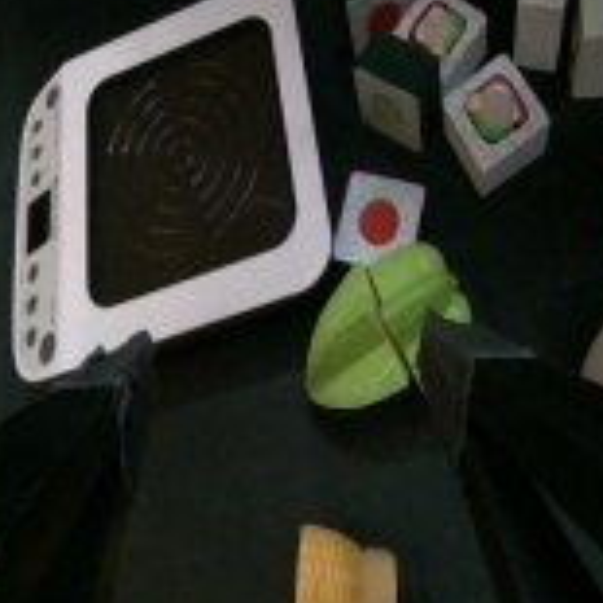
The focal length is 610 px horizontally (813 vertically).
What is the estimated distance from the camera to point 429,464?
281mm

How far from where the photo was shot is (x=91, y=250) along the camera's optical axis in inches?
12.74

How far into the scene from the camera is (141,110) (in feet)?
1.126

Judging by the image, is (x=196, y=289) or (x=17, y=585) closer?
(x=17, y=585)

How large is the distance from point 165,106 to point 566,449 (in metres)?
0.290

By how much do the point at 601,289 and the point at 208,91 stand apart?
0.692 feet

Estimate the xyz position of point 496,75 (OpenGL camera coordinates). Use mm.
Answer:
(96, 84, -309)

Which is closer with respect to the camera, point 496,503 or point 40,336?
point 496,503

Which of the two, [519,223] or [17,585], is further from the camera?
[519,223]

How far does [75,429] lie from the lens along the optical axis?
0.097m

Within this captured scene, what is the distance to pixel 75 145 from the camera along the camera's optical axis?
0.345 m

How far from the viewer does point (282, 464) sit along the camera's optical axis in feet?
0.973

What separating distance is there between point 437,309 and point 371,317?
28 mm

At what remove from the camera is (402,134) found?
327mm

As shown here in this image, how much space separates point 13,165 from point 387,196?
25.8cm

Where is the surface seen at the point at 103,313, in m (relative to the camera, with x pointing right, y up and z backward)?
(-0.102, -0.004, -0.309)

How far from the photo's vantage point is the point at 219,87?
33.5 cm
